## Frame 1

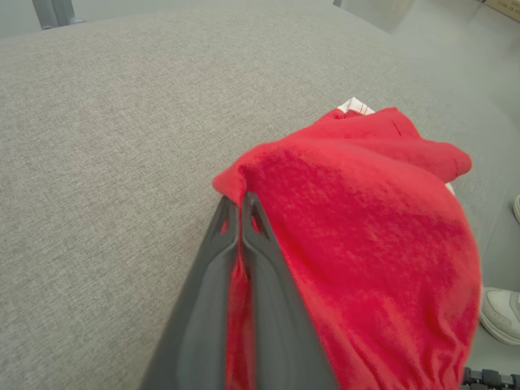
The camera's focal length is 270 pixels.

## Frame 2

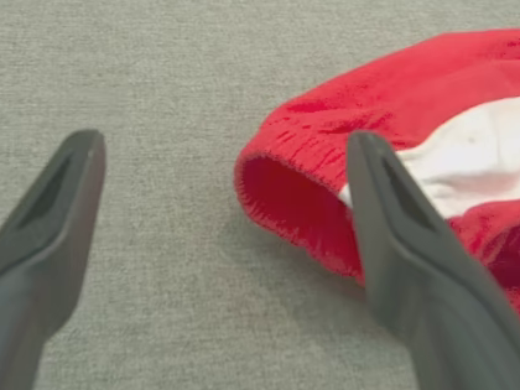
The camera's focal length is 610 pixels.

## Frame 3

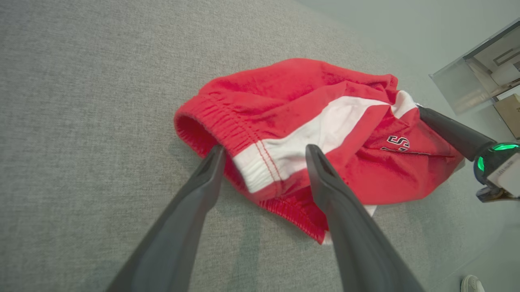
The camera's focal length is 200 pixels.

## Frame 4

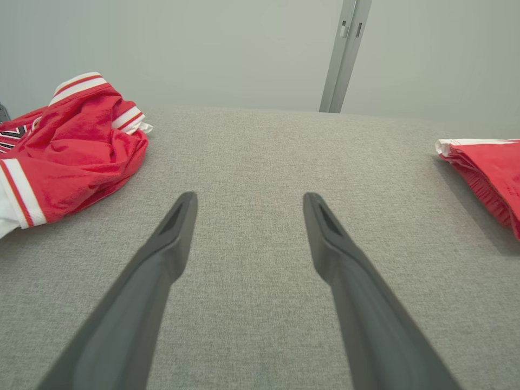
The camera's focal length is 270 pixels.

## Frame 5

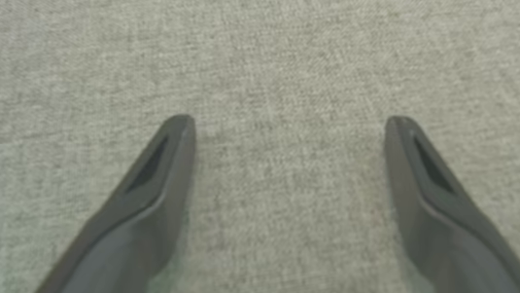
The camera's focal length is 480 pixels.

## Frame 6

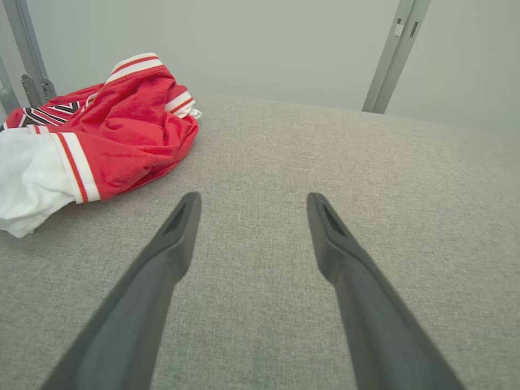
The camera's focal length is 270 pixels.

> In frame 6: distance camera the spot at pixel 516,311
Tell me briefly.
It's roughly 194 millimetres from the lens.
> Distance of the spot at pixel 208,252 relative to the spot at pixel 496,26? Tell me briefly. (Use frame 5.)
My estimate is 92 millimetres.
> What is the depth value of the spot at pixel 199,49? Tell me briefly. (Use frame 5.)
The spot at pixel 199,49 sits about 120 millimetres away.
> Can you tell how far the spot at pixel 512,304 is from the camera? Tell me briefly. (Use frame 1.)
Estimated at 582 millimetres.
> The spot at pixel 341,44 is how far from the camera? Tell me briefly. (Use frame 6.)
Close to 665 millimetres.
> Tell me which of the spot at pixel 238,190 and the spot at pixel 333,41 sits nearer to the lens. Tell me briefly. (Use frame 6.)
The closer one is the spot at pixel 238,190.
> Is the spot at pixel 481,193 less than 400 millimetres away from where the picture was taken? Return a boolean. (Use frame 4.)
true
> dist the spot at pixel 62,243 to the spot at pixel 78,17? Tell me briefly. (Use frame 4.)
Estimated: 631 millimetres.
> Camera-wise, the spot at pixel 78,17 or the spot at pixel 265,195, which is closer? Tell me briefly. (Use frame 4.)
The spot at pixel 265,195, by the look of it.
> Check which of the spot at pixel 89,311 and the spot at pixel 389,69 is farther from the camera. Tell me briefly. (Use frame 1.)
The spot at pixel 389,69 is deeper.
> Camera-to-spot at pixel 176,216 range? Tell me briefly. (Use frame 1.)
It's 161 millimetres away.
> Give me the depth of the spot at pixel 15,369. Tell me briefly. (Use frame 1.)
It's roughly 100 millimetres from the lens.
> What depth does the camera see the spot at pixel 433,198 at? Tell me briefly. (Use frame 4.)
Approximately 291 millimetres.
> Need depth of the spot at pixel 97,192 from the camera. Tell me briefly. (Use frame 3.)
107 millimetres.
